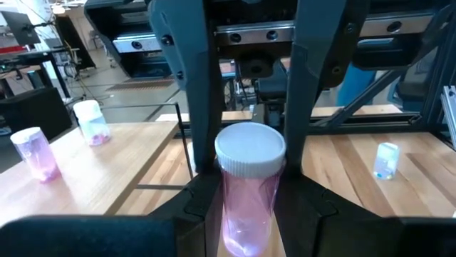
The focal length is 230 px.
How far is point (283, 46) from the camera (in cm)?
11.0
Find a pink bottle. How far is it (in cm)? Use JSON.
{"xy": [29, 139], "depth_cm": 25.3}
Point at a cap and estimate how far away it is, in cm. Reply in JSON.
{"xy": [251, 147], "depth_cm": 8.7}
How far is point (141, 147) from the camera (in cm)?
32.5
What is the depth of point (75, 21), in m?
4.458
